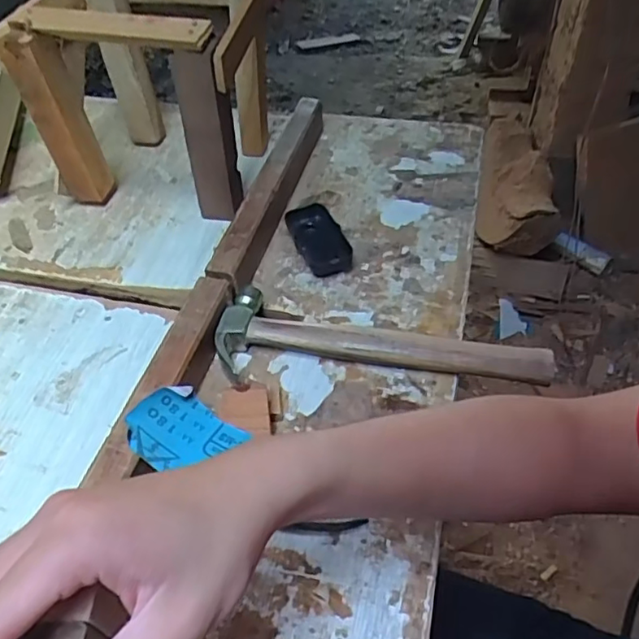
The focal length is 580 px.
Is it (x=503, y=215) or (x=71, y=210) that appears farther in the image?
(x=503, y=215)

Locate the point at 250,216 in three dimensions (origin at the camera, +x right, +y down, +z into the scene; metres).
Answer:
(-0.079, -0.118, 0.665)

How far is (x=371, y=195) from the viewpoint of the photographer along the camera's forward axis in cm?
76.6

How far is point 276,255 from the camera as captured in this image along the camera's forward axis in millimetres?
684

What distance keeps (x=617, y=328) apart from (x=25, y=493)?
150.4 centimetres

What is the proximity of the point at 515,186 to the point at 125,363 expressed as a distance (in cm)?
147.0

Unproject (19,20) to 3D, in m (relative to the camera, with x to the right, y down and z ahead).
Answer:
(-0.324, -0.322, 0.623)

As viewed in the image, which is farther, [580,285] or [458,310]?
[580,285]

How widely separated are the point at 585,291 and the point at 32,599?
1676 mm

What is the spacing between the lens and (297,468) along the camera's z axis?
285 millimetres

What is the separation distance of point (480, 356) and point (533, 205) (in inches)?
51.49

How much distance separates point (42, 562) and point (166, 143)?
797mm

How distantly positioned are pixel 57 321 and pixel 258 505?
17.77 inches

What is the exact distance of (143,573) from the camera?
0.23 m

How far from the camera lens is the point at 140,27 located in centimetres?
63.2

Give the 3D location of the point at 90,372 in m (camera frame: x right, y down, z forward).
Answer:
(-0.227, 0.053, 0.573)

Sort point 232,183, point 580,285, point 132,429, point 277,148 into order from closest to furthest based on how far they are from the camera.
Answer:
point 132,429 → point 232,183 → point 277,148 → point 580,285

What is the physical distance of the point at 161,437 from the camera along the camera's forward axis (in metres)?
0.46

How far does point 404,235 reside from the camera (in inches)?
27.54

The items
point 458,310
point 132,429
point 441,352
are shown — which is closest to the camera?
point 132,429

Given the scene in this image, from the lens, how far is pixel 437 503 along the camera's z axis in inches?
13.61

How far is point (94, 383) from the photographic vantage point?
1.852 ft

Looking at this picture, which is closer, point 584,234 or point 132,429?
point 132,429
